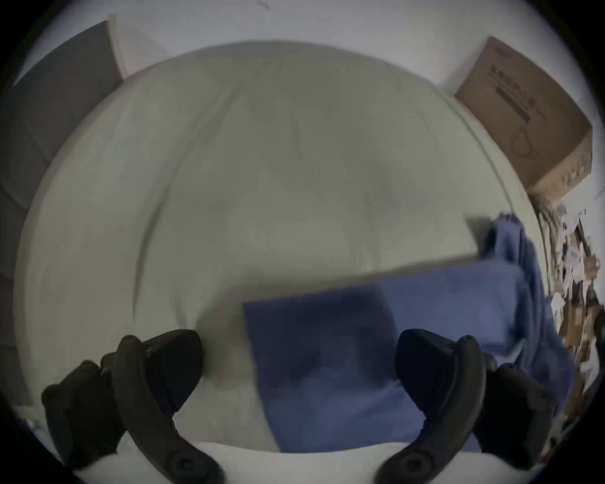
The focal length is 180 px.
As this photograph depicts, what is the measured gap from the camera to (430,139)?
19.1 cm

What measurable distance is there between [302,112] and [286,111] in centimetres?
1.7

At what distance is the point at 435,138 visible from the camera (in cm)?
19.6

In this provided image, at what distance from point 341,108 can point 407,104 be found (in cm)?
17.4

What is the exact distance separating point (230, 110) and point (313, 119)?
98 mm

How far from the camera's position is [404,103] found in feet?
0.759

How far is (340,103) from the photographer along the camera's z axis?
18.5 cm

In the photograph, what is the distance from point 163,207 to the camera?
0.446ft

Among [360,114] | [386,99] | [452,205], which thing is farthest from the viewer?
[386,99]

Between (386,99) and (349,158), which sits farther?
(386,99)

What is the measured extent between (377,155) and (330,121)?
0.205 ft

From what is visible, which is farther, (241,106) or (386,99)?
(386,99)

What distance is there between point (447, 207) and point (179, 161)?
0.281 meters

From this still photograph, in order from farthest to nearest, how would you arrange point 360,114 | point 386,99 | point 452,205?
point 386,99 > point 360,114 > point 452,205

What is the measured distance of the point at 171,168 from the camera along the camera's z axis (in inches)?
5.71

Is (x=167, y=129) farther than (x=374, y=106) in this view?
No

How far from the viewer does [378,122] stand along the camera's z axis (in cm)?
18.0

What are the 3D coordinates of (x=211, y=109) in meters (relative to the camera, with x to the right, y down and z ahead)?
(-0.108, -0.160, 0.166)

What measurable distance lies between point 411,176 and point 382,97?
181mm

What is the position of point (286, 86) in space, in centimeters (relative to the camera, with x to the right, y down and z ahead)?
(-2.1, -20.8, 18.8)

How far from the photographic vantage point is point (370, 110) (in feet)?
0.622

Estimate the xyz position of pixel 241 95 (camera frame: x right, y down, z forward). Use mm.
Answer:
(-76, -184, 174)

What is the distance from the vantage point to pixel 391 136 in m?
0.172
